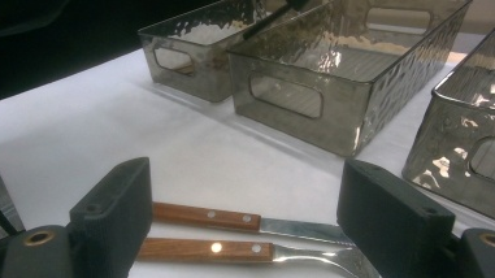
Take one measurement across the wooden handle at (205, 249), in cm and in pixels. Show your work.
Actual span ≈ 1.3 cm
Opposite edges: (205, 241), (205, 262)
Span in pixels = 262 - 241 = 21 px
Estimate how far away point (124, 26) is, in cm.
114.3
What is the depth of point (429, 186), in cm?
21.2
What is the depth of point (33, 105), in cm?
42.9
